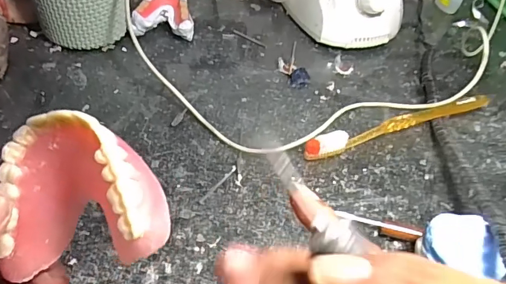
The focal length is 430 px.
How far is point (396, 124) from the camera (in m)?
0.371
